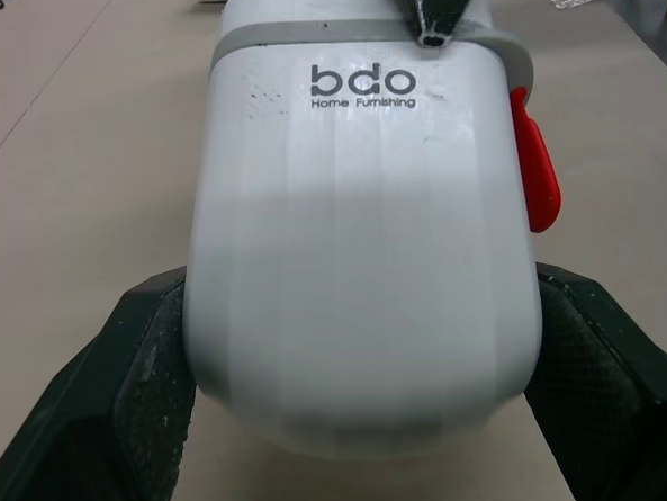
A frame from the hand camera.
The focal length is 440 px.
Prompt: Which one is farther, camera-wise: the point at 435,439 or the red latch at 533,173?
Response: The red latch at 533,173 is the farther one.

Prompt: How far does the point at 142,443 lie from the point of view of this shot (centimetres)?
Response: Its depth is about 6.1 cm.

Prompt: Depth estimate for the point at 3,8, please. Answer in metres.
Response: Maybe 0.463 m.

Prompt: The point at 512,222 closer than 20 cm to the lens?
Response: Yes.

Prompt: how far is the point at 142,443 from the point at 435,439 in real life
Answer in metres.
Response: Close to 0.043 m.

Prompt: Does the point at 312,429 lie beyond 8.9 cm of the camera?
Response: No.

